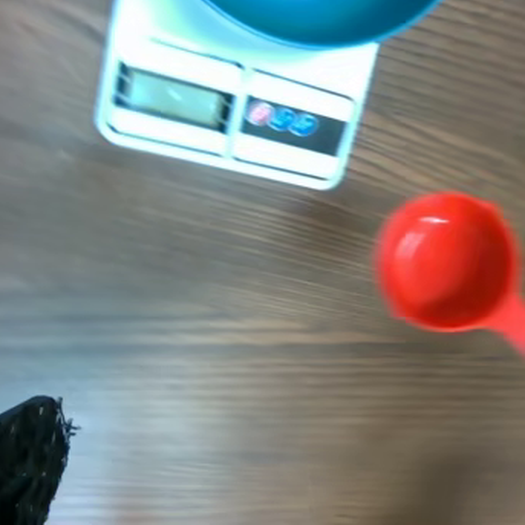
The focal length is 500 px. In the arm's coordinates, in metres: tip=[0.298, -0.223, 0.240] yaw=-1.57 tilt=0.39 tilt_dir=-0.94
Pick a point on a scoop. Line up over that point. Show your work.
Scoop: pixel (449, 262)
Spot straight below the gripper: (189, 218)
Offset right in the picture ≈ 0.115 m
Offset up in the picture ≈ -0.007 m
Picture right, in the arm's axes = (cos(yaw), sin(yaw)) = (cos(-1.57), sin(-1.57)) = (0.001, -1.000)
Picture up, in the arm's axes = (-sin(yaw), cos(yaw)) = (1.000, 0.001)
Move = offset right × picture right + offset up × picture up = 0.115 × (0.001, -1.000) + (-0.007) × (1.000, 0.001) = (-0.007, -0.115) m
Target = tip + move = (0.298, -0.223) + (-0.007, -0.115) = (0.291, -0.338) m
Length of the move = √((-0.007)² + (-0.115)²) = 0.115 m
Lined up already (within 0.02 m)? 0.115 ≥ 0.02, so no
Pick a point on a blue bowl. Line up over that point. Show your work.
Blue bowl: pixel (316, 11)
Spot straight below the gripper: (189, 218)
Offset right in the picture ≈ 0.070 m
Offset up in the picture ≈ 0.121 m
Picture right, in the arm's axes = (cos(yaw), sin(yaw)) = (cos(-1.57), sin(-1.57)) = (0.001, -1.000)
Picture up, in the arm's axes = (-sin(yaw), cos(yaw)) = (1.000, 0.001)
Move = offset right × picture right + offset up × picture up = 0.070 × (0.001, -1.000) + 0.121 × (1.000, 0.001) = (0.121, -0.070) m
Target = tip + move = (0.298, -0.223) + (0.121, -0.070) = (0.419, -0.293) m
Length of the move = √(0.121² + (-0.070)²) = 0.140 m
Lined up already (within 0.02 m)? 0.140 ≥ 0.02, so no
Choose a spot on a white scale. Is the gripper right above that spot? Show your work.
White scale: pixel (224, 98)
Spot straight below the gripper: (189, 218)
Offset right in the picture ≈ 0.022 m
Offset up in the picture ≈ 0.074 m
Picture right, in the arm's axes = (cos(yaw), sin(yaw)) = (cos(-1.57), sin(-1.57)) = (0.001, -1.000)
Picture up, in the arm's axes = (-sin(yaw), cos(yaw)) = (1.000, 0.001)
Move = offset right × picture right + offset up × picture up = 0.022 × (0.001, -1.000) + 0.074 × (1.000, 0.001) = (0.074, -0.022) m
Target = tip + move = (0.298, -0.223) + (0.074, -0.022) = (0.372, -0.245) m
Length of the move = √(0.074² + (-0.022)²) = 0.077 m
Lined up (within 0.02 m)? 0.077 ≥ 0.02, so no
